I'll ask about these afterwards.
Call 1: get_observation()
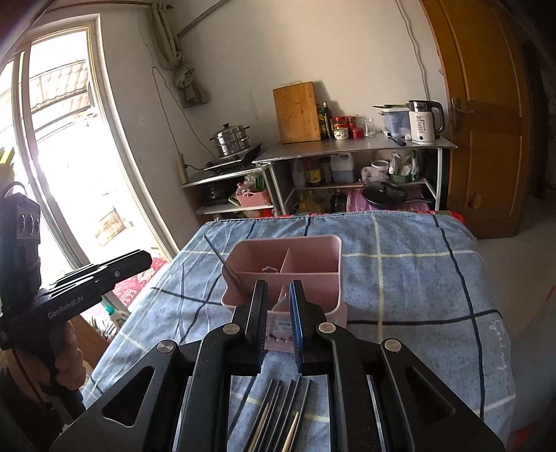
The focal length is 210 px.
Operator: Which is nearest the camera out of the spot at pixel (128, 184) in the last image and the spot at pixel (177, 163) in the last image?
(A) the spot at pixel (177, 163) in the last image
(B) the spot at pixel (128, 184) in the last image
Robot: B
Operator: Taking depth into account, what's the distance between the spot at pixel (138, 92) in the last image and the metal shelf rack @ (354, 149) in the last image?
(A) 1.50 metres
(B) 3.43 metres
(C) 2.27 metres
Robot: A
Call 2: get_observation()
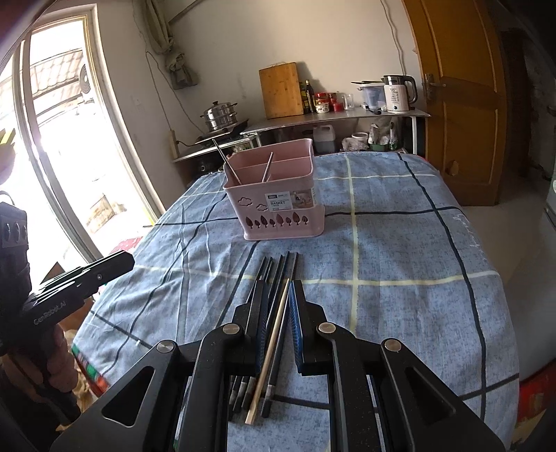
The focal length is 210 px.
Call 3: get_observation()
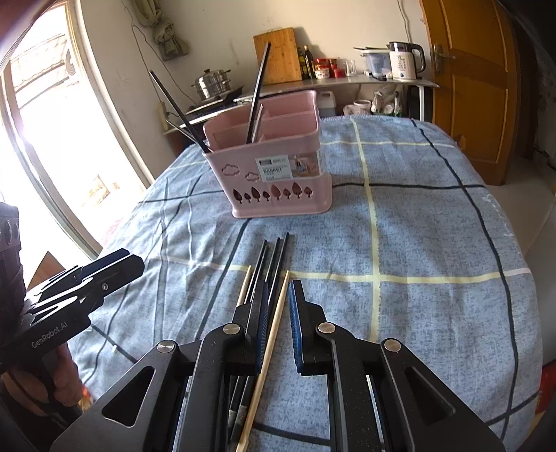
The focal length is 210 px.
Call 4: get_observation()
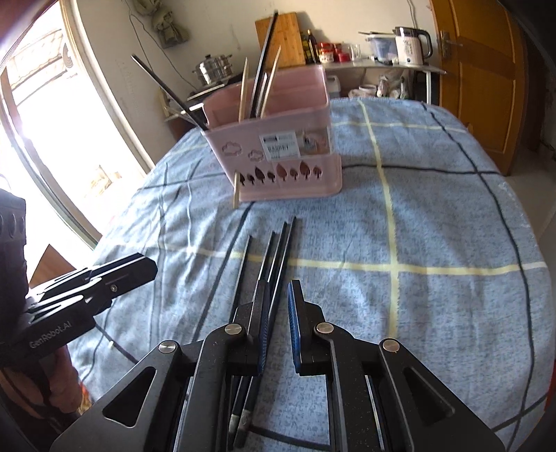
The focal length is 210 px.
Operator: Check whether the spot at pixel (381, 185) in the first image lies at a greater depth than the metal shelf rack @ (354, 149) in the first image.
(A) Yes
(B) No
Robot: A
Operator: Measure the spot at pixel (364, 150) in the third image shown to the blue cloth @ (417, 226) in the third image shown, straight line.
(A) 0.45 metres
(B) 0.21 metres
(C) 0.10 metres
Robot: B
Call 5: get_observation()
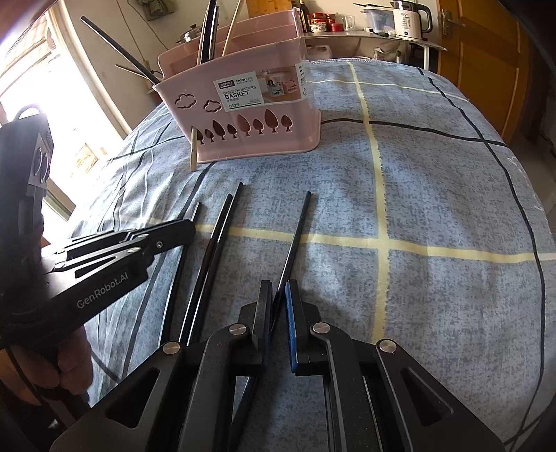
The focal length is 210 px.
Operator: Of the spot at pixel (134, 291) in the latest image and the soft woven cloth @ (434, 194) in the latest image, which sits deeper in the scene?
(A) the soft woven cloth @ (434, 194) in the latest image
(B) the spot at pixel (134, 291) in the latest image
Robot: B
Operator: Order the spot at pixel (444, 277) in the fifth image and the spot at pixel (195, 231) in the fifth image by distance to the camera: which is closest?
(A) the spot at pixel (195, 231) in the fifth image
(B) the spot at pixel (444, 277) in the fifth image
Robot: B
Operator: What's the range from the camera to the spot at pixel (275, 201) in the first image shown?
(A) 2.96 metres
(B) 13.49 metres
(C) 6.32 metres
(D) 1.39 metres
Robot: D
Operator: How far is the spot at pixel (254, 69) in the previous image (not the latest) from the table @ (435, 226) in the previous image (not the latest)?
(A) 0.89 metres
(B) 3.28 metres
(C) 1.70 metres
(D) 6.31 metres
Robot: C
